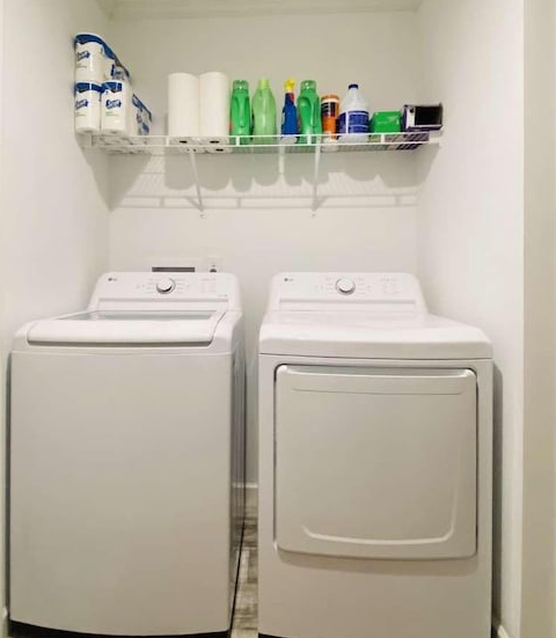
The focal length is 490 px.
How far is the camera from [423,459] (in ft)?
4.46

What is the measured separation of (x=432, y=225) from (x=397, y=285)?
0.96 feet

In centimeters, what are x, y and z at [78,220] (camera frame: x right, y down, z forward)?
(-80, -39, 199)

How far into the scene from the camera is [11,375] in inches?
56.6

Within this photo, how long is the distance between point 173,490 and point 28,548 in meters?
0.47

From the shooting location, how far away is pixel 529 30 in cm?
136

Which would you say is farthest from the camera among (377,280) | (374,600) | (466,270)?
(377,280)

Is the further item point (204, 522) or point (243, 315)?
point (243, 315)

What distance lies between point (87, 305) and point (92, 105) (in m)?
0.77

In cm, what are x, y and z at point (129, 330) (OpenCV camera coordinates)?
(-42, 4, 140)

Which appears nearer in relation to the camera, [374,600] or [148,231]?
[374,600]

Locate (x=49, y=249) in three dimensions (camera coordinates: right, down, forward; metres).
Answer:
(-0.80, -0.24, 1.74)

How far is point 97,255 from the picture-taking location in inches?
86.9

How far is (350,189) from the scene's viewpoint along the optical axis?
7.67 feet

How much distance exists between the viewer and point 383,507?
4.43 ft

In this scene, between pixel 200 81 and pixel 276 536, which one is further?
pixel 200 81

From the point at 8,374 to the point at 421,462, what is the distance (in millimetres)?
1224

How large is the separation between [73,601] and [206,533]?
447 millimetres

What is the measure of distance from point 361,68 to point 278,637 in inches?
90.6

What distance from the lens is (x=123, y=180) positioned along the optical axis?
2.36 meters

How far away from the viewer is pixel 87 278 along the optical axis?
2.10 metres

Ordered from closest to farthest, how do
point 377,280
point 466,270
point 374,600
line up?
point 374,600 < point 466,270 < point 377,280

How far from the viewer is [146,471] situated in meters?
1.38
